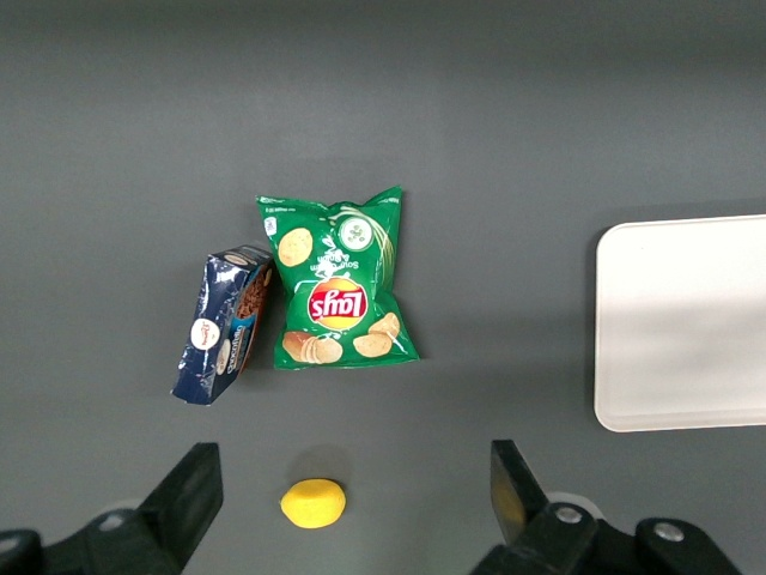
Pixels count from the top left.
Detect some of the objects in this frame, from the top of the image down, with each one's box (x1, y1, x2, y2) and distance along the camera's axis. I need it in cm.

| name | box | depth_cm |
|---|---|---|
| green chip bag | [257, 187, 419, 369] | 48.8 |
| white tray | [595, 216, 766, 431] | 55.5 |
| dark blue snack box | [172, 246, 273, 405] | 44.0 |
| yellow lemon | [280, 479, 346, 528] | 55.7 |

